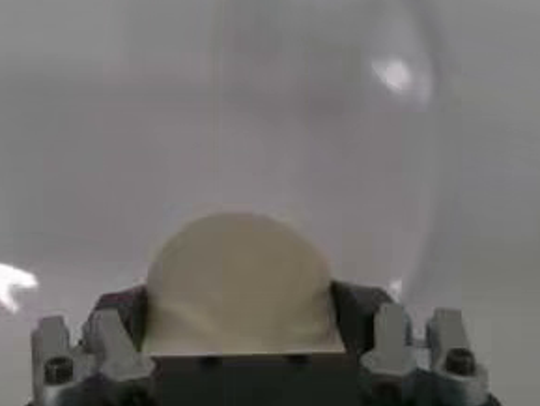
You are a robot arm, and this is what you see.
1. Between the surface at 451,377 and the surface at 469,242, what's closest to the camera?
the surface at 451,377
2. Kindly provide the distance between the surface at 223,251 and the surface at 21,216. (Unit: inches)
roughly 4.8 in
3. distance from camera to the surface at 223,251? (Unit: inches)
roughly 9.2 in
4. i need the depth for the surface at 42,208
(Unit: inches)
roughly 11.7 in
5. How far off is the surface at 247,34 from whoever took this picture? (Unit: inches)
roughly 12.2 in
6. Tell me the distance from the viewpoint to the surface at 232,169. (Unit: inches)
roughly 12.4 in
